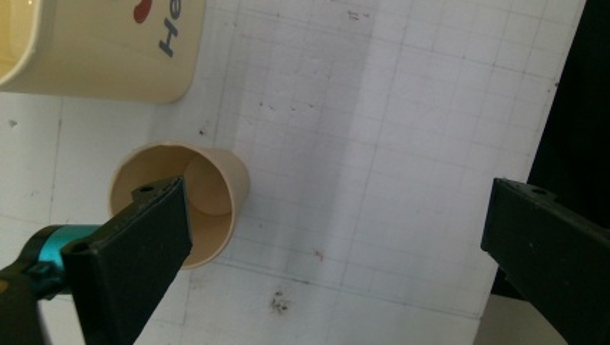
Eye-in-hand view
Input: Could you estimate how far the cup at (212, 190) is from the camera?
Output: Roughly 251 mm
Input: Report the depth value at pixel (38, 199).
Output: Roughly 258 mm
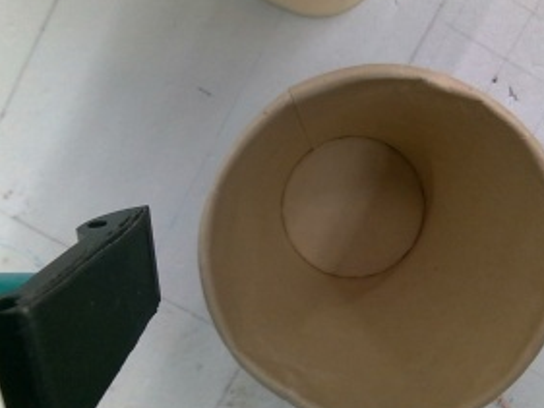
Input: Could you estimate how far the cup at (380, 250) is from the camera?
Output: Roughly 158 mm
Input: Report the depth value at pixel (64, 47).
Output: Roughly 165 mm
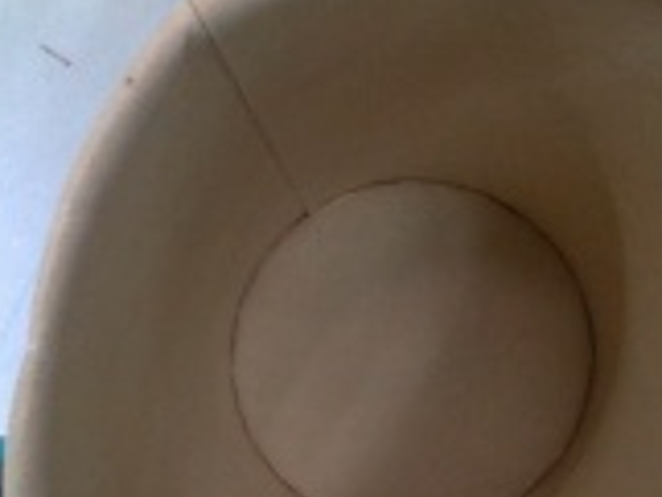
Input: Could you estimate how far pixel (63, 75) is from the camera?
Output: Roughly 138 mm
Input: Report the depth value at the cup at (437, 363).
Output: Roughly 119 mm
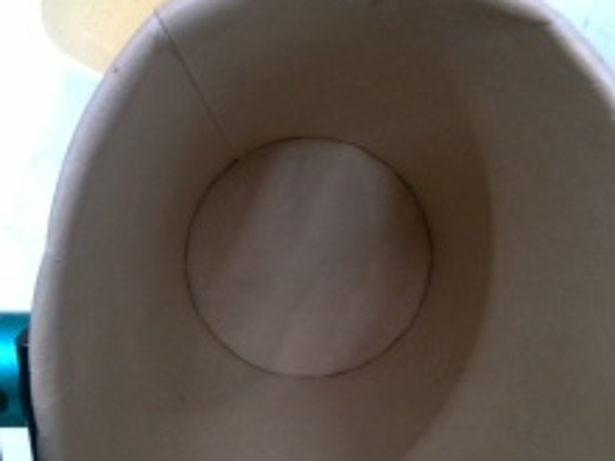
Input: Could you estimate how far pixel (34, 23) is from the camera?
Output: Roughly 401 mm
Input: Report the depth value at pixel (71, 48).
Output: Roughly 254 mm
